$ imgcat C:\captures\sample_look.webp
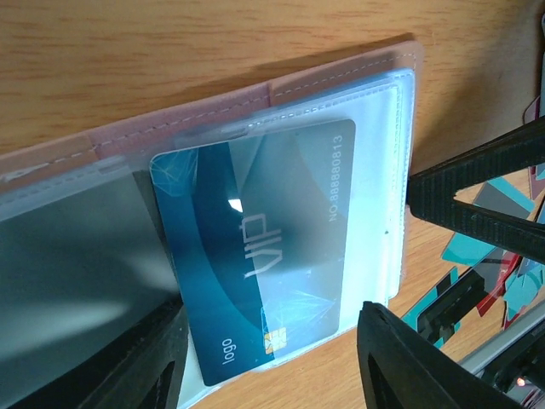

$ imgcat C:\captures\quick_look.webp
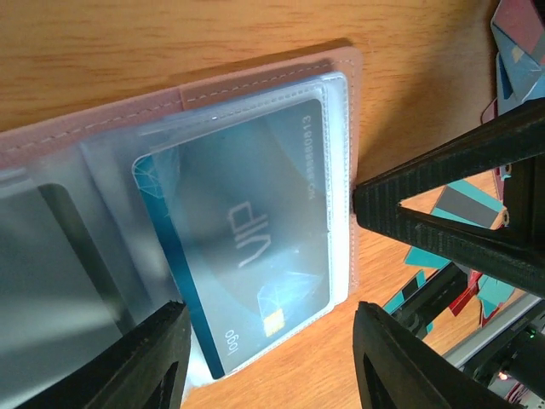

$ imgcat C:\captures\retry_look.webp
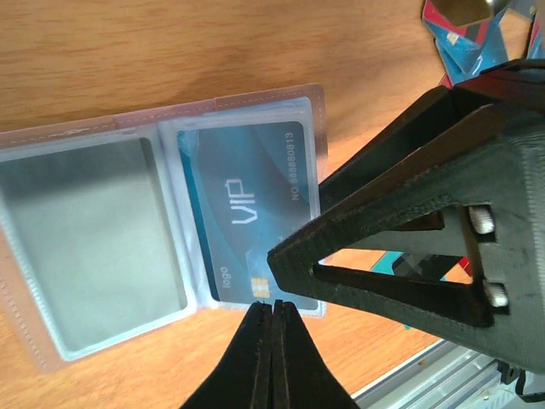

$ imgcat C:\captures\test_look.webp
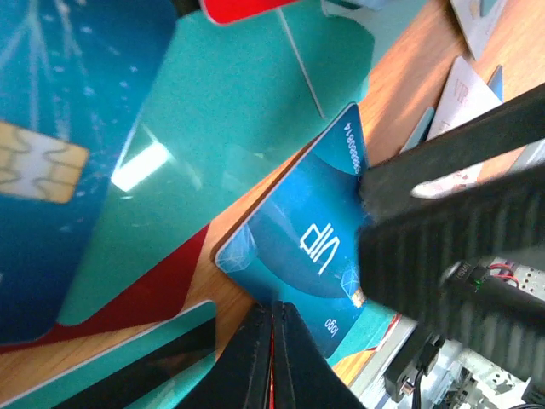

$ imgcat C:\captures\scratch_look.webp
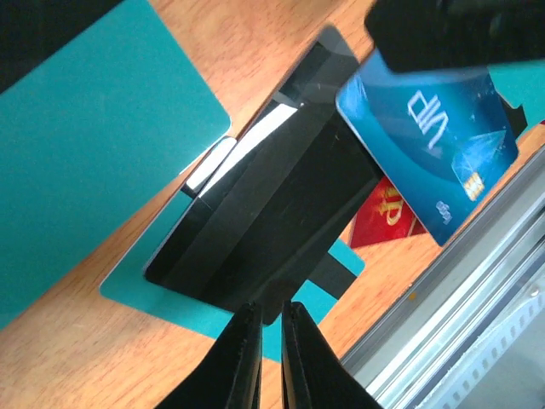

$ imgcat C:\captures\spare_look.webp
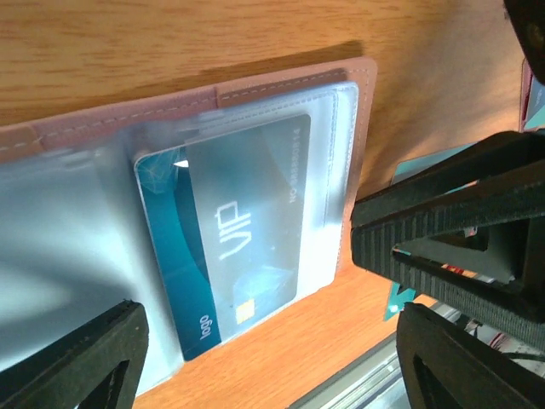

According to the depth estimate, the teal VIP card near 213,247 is 10.6 cm from the camera.
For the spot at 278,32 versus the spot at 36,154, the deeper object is the spot at 278,32.
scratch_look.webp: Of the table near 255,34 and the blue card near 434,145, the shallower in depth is the table.
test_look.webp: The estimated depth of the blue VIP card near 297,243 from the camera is 9.2 cm.
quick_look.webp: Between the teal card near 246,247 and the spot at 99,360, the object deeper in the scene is the teal card near 246,247.
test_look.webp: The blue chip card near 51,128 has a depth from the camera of 4.1 cm.
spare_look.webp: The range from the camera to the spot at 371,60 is 11.9 cm.
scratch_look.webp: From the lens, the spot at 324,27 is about 8.7 cm away.
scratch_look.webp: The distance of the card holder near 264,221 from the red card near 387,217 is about 5.7 cm.
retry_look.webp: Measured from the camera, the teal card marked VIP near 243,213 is 14.2 cm away.
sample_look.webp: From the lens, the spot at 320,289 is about 12.0 cm away.
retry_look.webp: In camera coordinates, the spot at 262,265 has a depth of 14.8 cm.
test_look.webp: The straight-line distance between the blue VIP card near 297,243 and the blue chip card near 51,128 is 6.5 cm.
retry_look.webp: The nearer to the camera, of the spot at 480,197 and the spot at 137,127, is the spot at 480,197.
